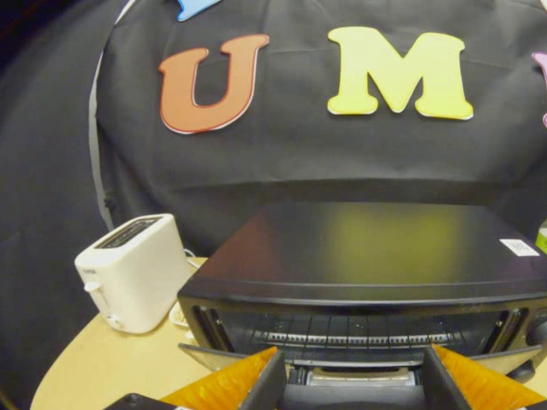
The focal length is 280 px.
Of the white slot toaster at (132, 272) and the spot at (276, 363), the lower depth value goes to the spot at (276, 363).
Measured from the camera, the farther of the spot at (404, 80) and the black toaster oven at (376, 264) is the spot at (404, 80).
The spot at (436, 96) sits 53.2 cm from the camera.
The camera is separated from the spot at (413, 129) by 55.5 cm.
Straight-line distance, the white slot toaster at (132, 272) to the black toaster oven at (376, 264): 36.9 cm.
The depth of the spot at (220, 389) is 9.4 cm.
